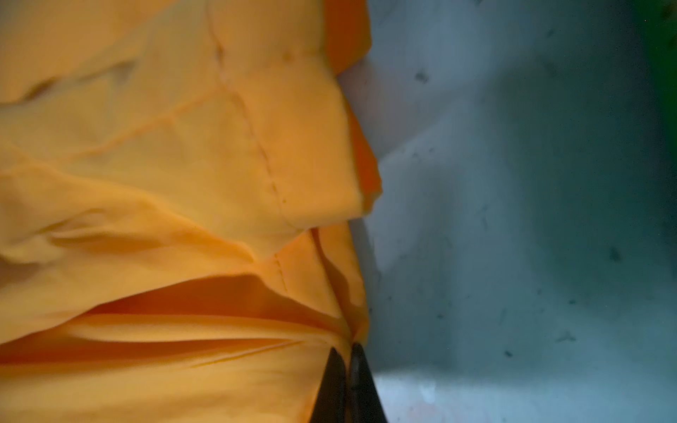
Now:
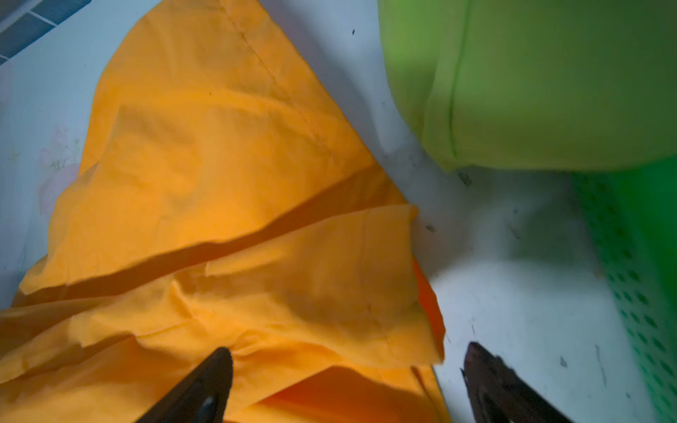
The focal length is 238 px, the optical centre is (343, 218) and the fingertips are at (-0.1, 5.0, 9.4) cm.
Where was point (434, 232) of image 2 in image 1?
[426, 83]
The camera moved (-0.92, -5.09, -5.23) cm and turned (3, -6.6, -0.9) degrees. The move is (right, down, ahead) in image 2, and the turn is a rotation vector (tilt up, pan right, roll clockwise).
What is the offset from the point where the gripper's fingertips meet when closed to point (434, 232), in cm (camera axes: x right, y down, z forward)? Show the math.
In image 1: (426, 83)
Lens distortion: small
Without the rotation = (426, 83) rotated by (-3, 6.6, 0.9) degrees = (457, 95)
Shift in y = 95 − 232 = -137 px
Pixels from centre = 95 − 218 = -123 px
Depth = (focal length × move down − pixels from centre × move ahead) / shift = (238 × (-5.09) − (-123) × (-5.23)) / (-137) = (-1211.42 − 643.29) / (-137) = -1854.71 / (-137) = 13.5 cm
Right of the camera = (x − centre x) × depth / focal length = (434 − 343) × 13.5 / 238 = 5.2 cm
Down from the camera = (y − centre y) × depth / focal length = (232 − 218) × 13.5 / 238 = 0.8 cm
Offset = (right, down, depth) − fingertips = (5.2, 0.8, 13.5) − (-0.1, 5.0, 9.4) = (5.3, -4.2, 4.1) cm
Between the fingers? no
